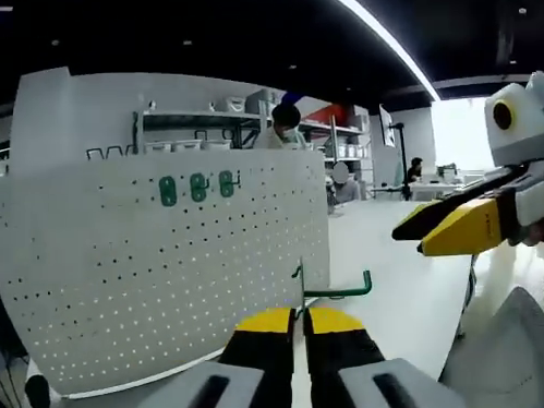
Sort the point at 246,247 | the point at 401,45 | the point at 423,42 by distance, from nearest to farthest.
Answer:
the point at 246,247 < the point at 401,45 < the point at 423,42

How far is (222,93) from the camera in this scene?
3032 millimetres

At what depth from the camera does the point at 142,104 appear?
2316mm

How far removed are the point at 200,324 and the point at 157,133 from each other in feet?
8.908

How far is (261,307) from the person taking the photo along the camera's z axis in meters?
0.438

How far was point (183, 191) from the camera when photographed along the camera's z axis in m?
0.334

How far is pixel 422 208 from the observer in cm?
15.0

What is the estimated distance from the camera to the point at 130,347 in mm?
266

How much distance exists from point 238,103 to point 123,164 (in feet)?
8.960

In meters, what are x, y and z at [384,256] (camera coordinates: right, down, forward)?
(0.396, 0.192, 0.738)

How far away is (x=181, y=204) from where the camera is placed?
0.333 meters

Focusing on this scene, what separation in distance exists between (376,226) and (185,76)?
9.682 ft

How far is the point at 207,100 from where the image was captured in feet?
9.508

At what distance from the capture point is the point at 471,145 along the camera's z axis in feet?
11.946

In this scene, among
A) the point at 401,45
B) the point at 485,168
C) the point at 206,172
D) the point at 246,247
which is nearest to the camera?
the point at 206,172

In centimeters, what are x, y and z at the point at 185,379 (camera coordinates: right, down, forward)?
(-2.7, 5.0, 4.9)

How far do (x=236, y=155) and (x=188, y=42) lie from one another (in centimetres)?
257.2

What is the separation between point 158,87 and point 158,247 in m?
2.926

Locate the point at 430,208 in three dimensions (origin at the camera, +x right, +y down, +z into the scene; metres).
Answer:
(0.120, 0.004, 0.147)

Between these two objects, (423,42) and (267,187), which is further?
(423,42)

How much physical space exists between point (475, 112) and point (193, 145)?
19.043 feet
